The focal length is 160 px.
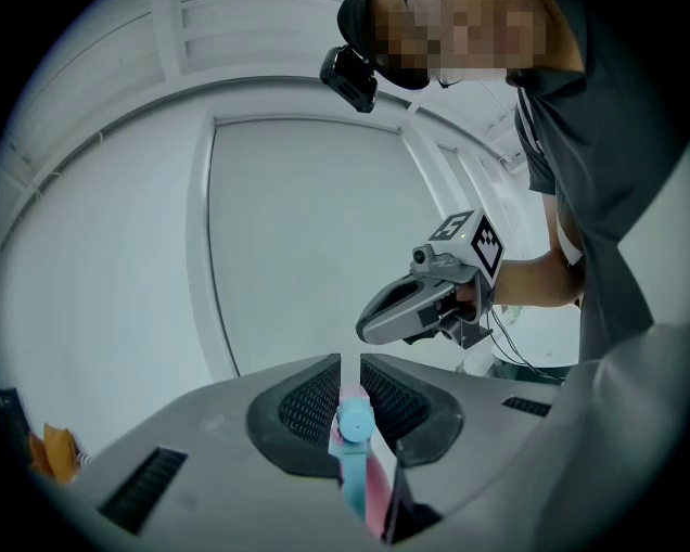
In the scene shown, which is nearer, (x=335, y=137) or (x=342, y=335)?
(x=342, y=335)

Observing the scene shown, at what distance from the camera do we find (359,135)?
1.044 m

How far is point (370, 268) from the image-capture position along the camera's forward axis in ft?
2.852

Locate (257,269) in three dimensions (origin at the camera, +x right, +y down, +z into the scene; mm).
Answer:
(-394, -30, 689)

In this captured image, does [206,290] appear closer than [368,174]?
Yes

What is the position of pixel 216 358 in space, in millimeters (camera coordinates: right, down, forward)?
(-486, 312, 488)

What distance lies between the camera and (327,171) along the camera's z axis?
89.2 cm

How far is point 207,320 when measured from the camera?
0.516m

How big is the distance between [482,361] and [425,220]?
45.50 inches

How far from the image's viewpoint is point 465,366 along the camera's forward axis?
0.916 m

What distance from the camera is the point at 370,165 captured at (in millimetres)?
1011

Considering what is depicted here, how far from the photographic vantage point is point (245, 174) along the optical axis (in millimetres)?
732

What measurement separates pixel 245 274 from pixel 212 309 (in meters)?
0.208

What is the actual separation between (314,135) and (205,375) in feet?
4.681

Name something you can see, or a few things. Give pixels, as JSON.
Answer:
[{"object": "blue nozzle", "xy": [353, 424]}]

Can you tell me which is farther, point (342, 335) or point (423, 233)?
point (423, 233)

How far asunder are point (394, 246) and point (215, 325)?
3.253 ft

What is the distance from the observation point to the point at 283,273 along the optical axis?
725 mm
